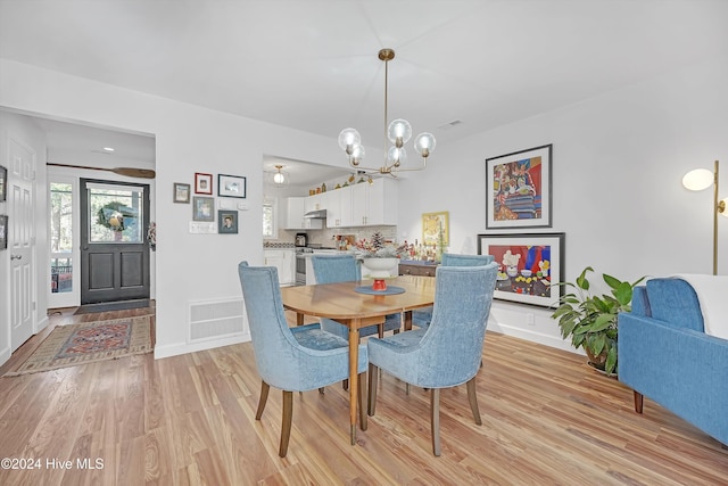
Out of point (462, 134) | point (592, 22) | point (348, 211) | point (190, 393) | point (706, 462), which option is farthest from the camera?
point (348, 211)

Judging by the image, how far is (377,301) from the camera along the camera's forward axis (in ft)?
6.44

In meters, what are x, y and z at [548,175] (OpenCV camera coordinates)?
(1.96, -0.71, 3.38)

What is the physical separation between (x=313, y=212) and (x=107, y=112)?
4293 mm

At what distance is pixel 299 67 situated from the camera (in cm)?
248

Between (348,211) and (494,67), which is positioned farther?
(348,211)

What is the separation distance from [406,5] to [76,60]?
2.47m

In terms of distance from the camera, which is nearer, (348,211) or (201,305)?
(201,305)

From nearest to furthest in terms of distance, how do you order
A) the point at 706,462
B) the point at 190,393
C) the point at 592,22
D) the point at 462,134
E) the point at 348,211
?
the point at 706,462
the point at 592,22
the point at 190,393
the point at 462,134
the point at 348,211

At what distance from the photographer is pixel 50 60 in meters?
2.41

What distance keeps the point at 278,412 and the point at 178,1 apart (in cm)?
252

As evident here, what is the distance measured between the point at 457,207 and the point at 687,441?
3.01 meters

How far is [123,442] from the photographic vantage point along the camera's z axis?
1750 millimetres

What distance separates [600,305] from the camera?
2.64 metres

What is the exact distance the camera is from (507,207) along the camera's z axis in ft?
12.2

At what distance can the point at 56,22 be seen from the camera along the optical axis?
1952mm

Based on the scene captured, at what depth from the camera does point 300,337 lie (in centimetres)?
209

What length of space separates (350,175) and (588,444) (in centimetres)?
533

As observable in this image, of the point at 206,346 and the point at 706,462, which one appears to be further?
the point at 206,346

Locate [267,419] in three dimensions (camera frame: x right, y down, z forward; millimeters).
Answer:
(-602, 1104, 1991)

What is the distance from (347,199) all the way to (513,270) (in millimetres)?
3164

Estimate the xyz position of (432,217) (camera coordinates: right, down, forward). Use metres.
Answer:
(0.99, -0.36, 4.58)

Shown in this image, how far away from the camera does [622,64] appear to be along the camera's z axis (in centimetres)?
244
